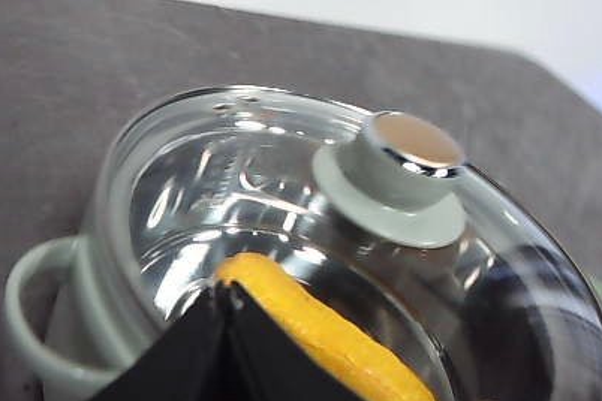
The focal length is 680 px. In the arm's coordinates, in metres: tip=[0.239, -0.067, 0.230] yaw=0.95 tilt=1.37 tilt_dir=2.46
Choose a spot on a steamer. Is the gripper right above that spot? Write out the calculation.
Steamer: at (86, 323)
Going straight down, the gripper lands: below the picture
Error right in the picture ~ -0.023 m
Error up in the picture ~ 0.086 m
Picture right, in the arm's axes = (cos(yaw), sin(yaw)) = (cos(0.95), sin(0.95)) = (0.582, 0.813)
Picture up, in the arm's axes = (-sin(yaw), cos(yaw)) = (-0.813, 0.582)
Move = error right * picture right + error up * picture up = -0.023 * (0.582, 0.813) + 0.086 * (-0.813, 0.582) = (-0.083, 0.031) m
Goal = tip + move = (0.239, -0.067) + (-0.083, 0.031) = (0.156, -0.036) m
Distance to move = sqrt((-0.083)**2 + 0.031**2) = 0.089 m
Lined up (within 0.02 m)? 0.089 >= 0.02, so no
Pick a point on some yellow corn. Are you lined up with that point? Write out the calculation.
Yellow corn: at (340, 337)
Going straight down, the gripper lands: below the picture
Error right in the picture ~ 0.087 m
Error up in the picture ~ 0.115 m
Picture right, in the arm's axes = (cos(yaw), sin(yaw)) = (cos(0.95), sin(0.95)) = (0.582, 0.813)
Picture up, in the arm's axes = (-sin(yaw), cos(yaw)) = (-0.813, 0.582)
Move = error right * picture right + error up * picture up = 0.087 * (0.582, 0.813) + 0.115 * (-0.813, 0.582) = (-0.043, 0.138) m
Goal = tip + move = (0.239, -0.067) + (-0.043, 0.138) = (0.196, 0.071) m
Distance to move = sqrt((-0.043)**2 + 0.138**2) = 0.145 m
Lined up (within 0.02 m)? 0.145 >= 0.02, so no
